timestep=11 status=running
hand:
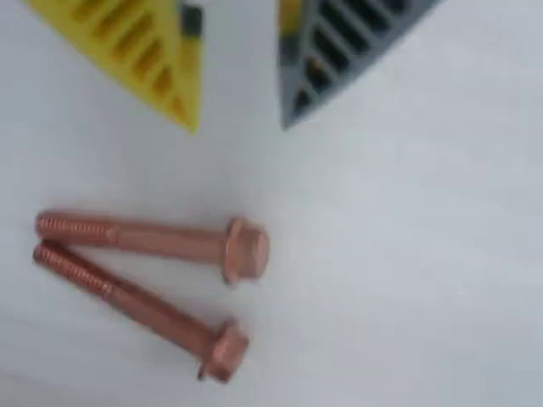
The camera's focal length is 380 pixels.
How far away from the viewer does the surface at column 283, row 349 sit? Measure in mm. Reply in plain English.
Somewhere near 192 mm.
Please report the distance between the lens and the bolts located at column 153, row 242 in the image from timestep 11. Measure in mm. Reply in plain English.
186 mm or so.
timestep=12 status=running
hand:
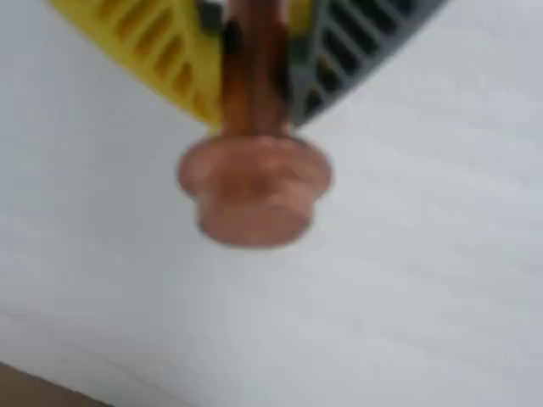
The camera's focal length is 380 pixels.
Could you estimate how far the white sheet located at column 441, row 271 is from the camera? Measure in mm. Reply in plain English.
Close to 247 mm.
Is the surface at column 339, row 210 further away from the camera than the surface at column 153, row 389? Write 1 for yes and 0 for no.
1
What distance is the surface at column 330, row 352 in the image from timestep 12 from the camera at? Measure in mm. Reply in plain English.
The camera is 226 mm from the surface at column 330, row 352 in the image from timestep 12.
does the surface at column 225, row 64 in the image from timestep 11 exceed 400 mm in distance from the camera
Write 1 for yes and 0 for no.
0
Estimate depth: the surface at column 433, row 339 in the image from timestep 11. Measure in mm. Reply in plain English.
The depth is 192 mm.
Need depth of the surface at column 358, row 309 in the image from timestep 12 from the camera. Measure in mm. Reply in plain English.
Roughly 235 mm from the viewpoint.
